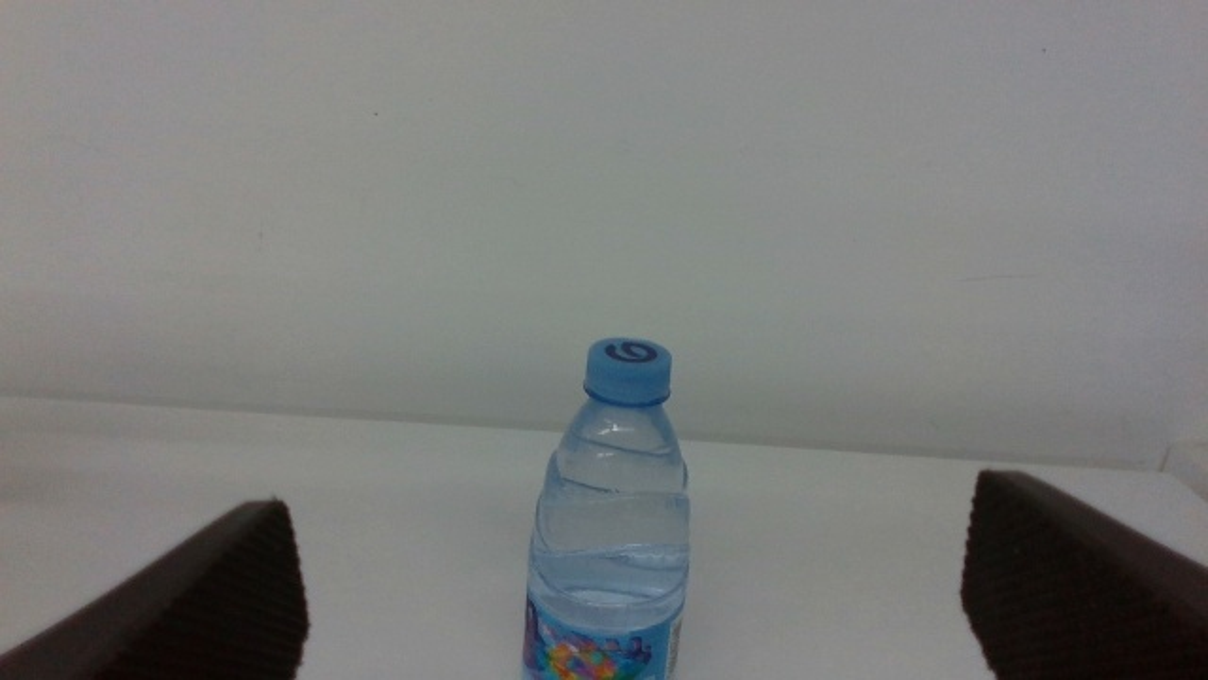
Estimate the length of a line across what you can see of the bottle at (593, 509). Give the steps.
Physical span ≈ 6.4 cm
Edge pixels: (536, 506), (688, 515)
Apparent span = √((688 - 536)² + (515 - 506)²) = 152 px
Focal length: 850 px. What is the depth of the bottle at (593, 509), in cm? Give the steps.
Distance = focal length · physical span / apparent span = 850 · 6.4 / 152 = 35.8 cm
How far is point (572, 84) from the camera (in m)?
0.580
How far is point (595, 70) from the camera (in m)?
0.577
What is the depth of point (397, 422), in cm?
62.2
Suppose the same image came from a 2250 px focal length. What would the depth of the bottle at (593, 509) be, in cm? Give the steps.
Distance = focal length · physical span / apparent span = 2250 · 6.4 / 152 = 94.7 cm
